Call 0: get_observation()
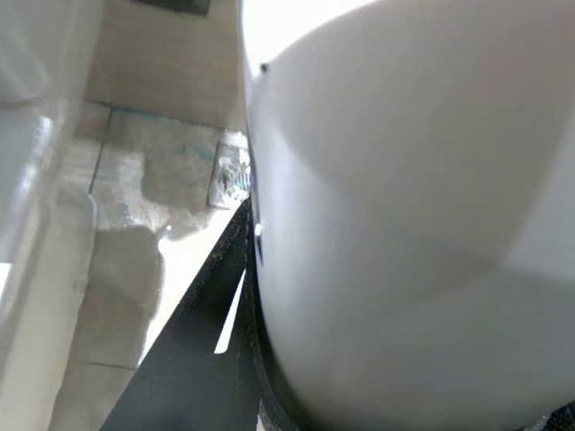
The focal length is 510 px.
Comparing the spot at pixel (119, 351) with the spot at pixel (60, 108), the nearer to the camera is the spot at pixel (60, 108).
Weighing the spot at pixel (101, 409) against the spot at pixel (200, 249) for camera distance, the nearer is the spot at pixel (101, 409).
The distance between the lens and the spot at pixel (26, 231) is 12.2 inches.
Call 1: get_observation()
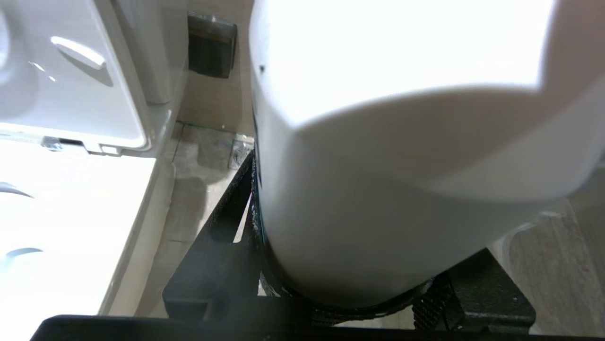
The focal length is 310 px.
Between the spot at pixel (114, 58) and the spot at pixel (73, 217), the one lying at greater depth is the spot at pixel (73, 217).
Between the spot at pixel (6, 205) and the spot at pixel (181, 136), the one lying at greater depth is the spot at pixel (181, 136).
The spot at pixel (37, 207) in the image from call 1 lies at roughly 17.2 inches from the camera.
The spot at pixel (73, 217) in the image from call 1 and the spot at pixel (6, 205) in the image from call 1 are 5.4 inches apart.
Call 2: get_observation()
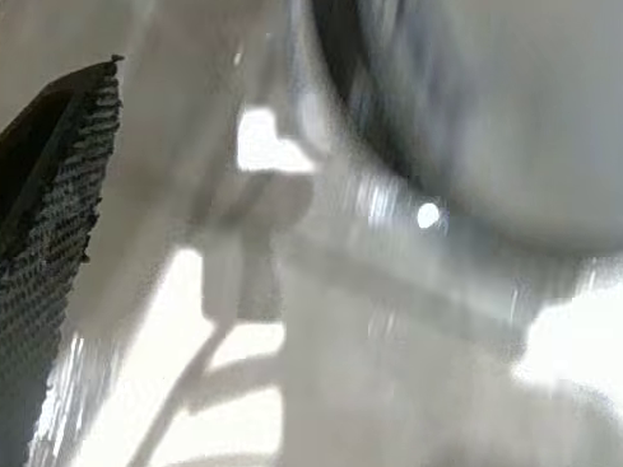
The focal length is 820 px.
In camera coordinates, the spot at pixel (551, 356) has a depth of 12.6 inches.
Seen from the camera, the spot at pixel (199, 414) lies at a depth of 12.2 inches.
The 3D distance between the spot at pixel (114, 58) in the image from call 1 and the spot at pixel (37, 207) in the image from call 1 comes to 10.9 inches.
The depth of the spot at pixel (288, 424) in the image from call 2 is 12.3 inches.
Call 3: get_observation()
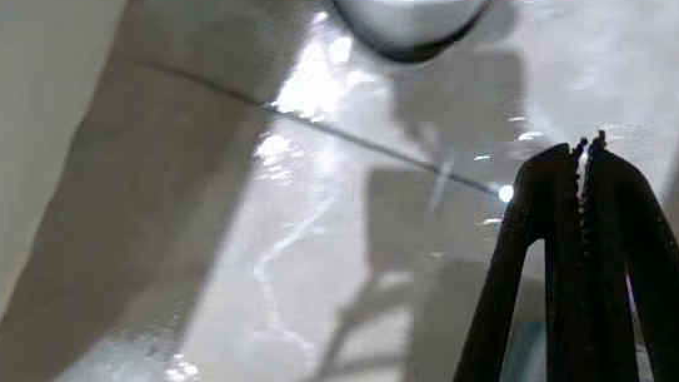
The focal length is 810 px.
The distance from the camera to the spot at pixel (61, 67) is 17.9 inches.
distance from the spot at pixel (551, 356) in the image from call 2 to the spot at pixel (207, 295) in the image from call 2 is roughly 5.3 inches
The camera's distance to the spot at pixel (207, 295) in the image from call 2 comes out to 12.1 inches.
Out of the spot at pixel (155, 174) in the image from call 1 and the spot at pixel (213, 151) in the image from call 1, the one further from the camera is the spot at pixel (213, 151) in the image from call 1.
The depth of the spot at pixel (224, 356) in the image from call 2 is 12.2 inches.
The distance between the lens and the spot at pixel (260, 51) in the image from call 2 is 11.9 inches.
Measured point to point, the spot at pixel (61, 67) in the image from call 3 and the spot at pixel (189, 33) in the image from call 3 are 2.6 inches apart.
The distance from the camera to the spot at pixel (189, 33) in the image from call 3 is 18.1 inches.
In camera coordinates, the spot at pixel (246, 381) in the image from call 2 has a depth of 12.2 inches.
